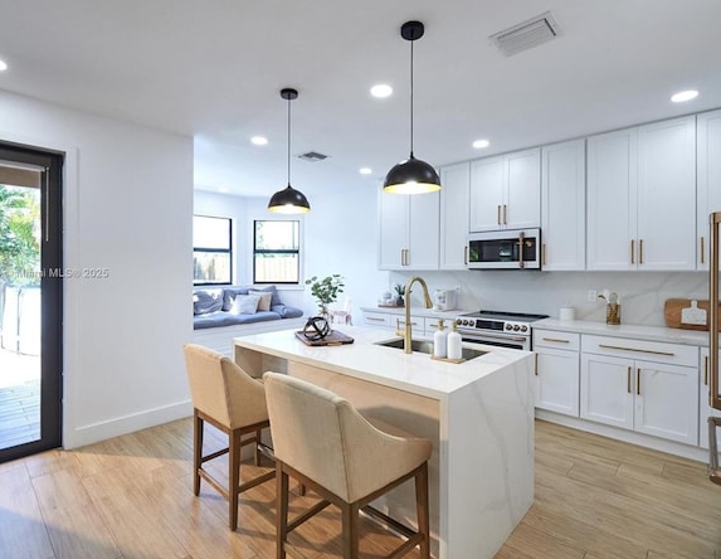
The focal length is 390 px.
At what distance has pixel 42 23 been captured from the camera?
188 centimetres

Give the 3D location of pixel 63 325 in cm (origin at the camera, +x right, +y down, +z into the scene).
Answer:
(-230, 35, 294)

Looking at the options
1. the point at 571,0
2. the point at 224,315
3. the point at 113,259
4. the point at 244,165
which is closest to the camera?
the point at 571,0

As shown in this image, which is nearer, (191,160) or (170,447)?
(170,447)

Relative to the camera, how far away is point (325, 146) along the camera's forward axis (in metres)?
3.89

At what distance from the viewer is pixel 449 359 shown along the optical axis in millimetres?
2055

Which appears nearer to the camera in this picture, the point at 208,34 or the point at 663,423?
the point at 208,34

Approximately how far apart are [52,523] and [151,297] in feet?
5.77

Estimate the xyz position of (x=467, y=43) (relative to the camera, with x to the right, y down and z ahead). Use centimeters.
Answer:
(58, -128, 213)

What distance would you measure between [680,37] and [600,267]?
1904 millimetres

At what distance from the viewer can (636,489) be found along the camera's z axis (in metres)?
2.58

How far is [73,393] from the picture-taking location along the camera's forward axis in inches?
116

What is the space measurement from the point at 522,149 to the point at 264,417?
344 centimetres

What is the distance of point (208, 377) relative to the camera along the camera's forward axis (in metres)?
2.13

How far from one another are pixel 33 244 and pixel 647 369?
187 inches

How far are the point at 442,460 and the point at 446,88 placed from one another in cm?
229

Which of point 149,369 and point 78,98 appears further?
point 149,369

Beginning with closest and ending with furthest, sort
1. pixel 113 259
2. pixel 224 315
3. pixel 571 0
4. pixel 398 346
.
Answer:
pixel 571 0 → pixel 398 346 → pixel 113 259 → pixel 224 315

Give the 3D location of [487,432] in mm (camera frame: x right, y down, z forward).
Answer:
(585, 707, 1850)

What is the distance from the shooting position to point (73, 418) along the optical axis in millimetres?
2944

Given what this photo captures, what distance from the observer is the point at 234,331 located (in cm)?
570

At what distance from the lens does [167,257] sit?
3.49 meters

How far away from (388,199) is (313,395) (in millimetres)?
3892
